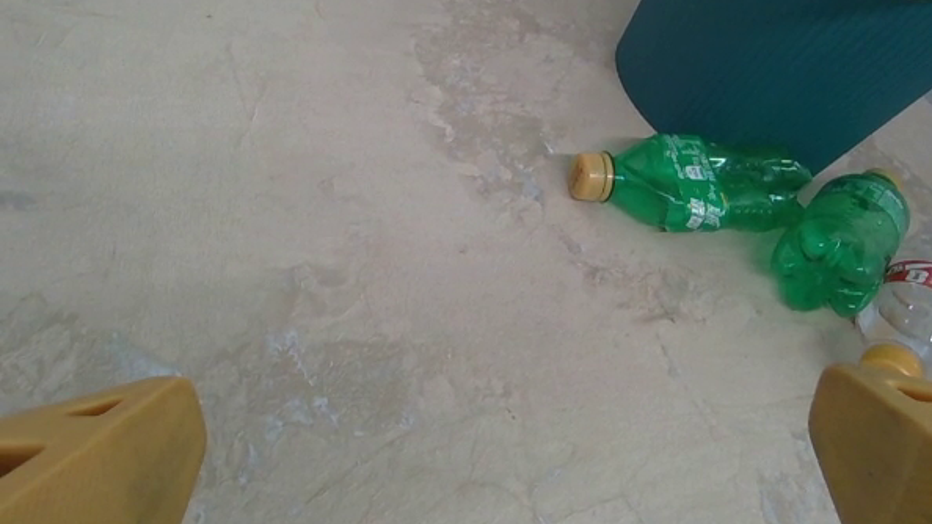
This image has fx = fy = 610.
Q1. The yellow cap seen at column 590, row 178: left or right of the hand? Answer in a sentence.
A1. With respect to the fingers, the yellow cap seen at column 590, row 178 is located on the right.

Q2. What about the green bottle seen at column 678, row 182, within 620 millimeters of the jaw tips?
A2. yep

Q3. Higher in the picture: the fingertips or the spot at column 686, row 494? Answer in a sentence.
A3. The fingertips are higher in the picture.

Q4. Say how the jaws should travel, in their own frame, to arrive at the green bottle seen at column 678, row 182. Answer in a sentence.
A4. In the end effector's own frame, reaching the green bottle seen at column 678, row 182 takes a move of 0.111 meters right, 0.099 meters down and 0.271 meters forward.

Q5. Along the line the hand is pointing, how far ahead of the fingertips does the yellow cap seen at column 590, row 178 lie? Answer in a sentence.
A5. Looking down the gripper's axis, the fingertips are behind the yellow cap seen at column 590, row 178 by 0.266 meters.

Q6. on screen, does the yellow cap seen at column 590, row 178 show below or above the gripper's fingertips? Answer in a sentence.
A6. In the shot, the yellow cap seen at column 590, row 178 is above the gripper's fingertips.

